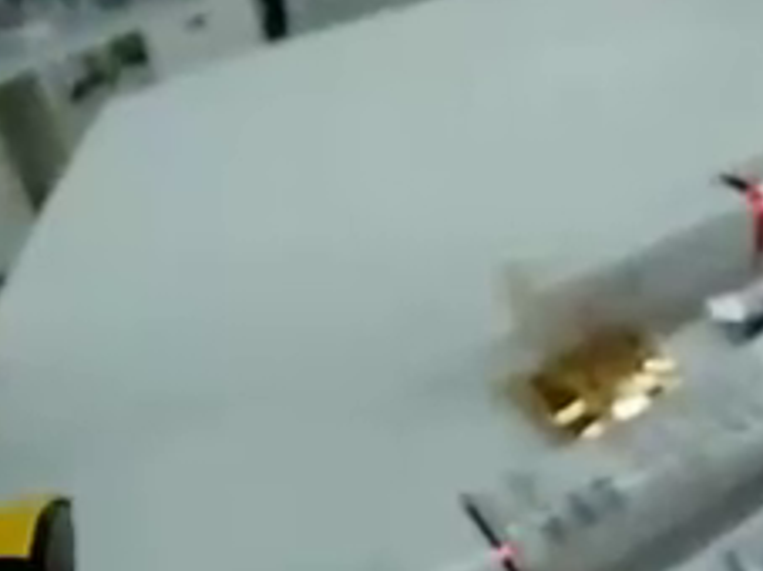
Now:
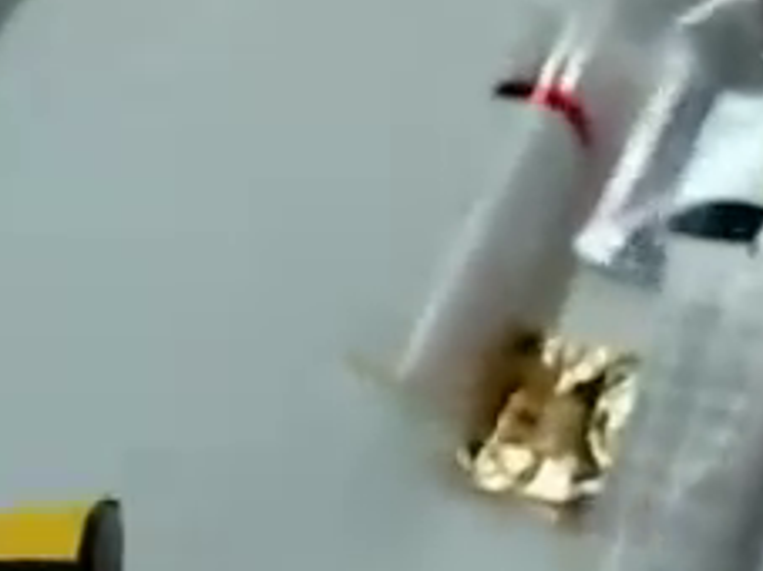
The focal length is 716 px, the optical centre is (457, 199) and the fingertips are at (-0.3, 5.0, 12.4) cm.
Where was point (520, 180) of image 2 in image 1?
[696, 233]
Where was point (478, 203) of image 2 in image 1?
[658, 229]
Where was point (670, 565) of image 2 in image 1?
[621, 477]
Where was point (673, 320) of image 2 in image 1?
[740, 366]
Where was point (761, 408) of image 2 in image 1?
out of view
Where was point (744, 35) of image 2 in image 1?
out of view
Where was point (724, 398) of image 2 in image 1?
[748, 417]
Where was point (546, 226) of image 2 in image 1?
[695, 281]
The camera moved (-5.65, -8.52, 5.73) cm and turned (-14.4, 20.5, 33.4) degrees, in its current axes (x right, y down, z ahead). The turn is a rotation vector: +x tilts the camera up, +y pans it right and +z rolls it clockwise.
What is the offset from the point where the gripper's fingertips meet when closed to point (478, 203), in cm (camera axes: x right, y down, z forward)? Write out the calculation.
Same point in image 1: (658, 229)
Lens distortion: small
Corrected for the turn = (658, 229) rotated by (14.4, -20.5, -33.4) degrees = (343, 13)
Disparity in y = 13 - 203 = -190 px
Pixels from centre = 13 - 199 = -186 px
Depth = (focal length · move down - pixels from centre · move ahead) / disparity = (716 · (-8.52) - (-186) · 5.73) / (-190) = (-6100.32 - (-1065.78)) / (-190) = -5034.54 / (-190) = 26.5 cm
Right of the camera = (x - centre x) · depth / focal length = (478 - 457) · 26.5 / 716 = 0.8 cm
Down from the camera = (y - centre y) · depth / focal length = (203 - 199) · 26.5 / 716 = 0.1 cm
Offset = (right, down, depth) - fingertips = (0.8, 0.1, 26.5) - (-0.3, 5.0, 12.4) = (1.1, -4.9, 14.1) cm
Is that point where the fingertips would close? no
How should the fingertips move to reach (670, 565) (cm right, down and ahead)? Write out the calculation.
Same point in image 1: (621, 477)
Lens distortion: too large to triangulate
Depth ≈ 17.1 cm
Right of the camera ≈ 5.8 cm
Down from the camera ≈ 10.0 cm
Offset = (right, down, depth) - fingertips = (5.8, 10.0, 17.1) - (-0.3, 5.0, 12.4) = (6.1, 5.0, 4.7) cm
Is that point where the fingertips would close? no
